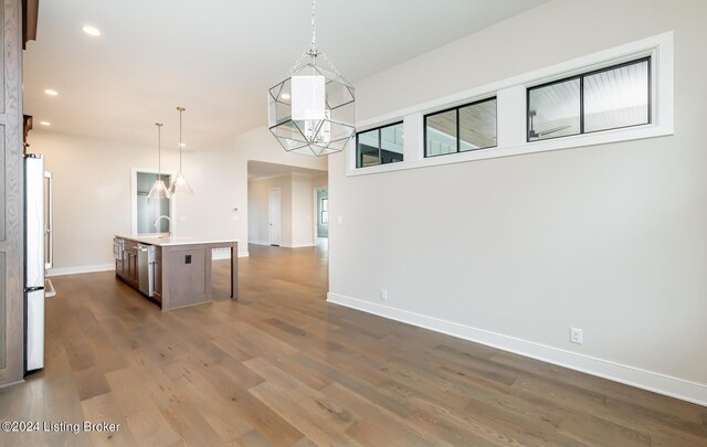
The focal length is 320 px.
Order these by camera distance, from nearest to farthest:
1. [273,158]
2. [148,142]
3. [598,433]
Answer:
1. [598,433]
2. [148,142]
3. [273,158]

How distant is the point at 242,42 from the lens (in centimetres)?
331

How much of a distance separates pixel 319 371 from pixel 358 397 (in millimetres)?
478

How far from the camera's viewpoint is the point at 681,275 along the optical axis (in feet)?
7.19

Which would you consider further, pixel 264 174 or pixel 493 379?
pixel 264 174

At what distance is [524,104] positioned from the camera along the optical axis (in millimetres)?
2875

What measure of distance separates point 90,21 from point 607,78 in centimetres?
452

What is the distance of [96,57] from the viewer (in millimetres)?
3605

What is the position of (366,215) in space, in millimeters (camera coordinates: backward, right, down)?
(-4191, 166, -101)

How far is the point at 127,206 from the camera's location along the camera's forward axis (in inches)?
295

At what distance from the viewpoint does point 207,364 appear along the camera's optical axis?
8.68 feet

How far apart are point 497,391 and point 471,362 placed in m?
0.45

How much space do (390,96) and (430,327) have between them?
2.76 metres

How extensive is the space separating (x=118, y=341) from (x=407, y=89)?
403 cm

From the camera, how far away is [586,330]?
8.39ft

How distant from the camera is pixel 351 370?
257 cm

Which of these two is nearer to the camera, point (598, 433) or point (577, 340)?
point (598, 433)

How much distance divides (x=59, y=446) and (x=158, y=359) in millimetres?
1052

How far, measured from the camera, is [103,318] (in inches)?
151

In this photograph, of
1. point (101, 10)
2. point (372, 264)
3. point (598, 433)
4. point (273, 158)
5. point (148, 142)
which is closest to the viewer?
point (598, 433)

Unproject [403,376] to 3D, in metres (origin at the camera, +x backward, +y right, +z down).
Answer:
(-2.47, 0.39, 1.18)

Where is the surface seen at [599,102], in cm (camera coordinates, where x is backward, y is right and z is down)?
(-258, 197, -98)

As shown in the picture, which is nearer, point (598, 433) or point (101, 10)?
point (598, 433)
